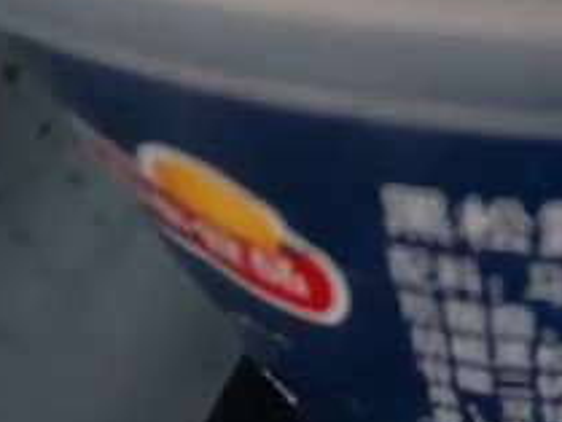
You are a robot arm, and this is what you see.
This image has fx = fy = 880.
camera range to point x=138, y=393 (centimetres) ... 30.5
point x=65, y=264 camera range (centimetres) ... 31.6
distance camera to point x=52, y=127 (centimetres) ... 28.7
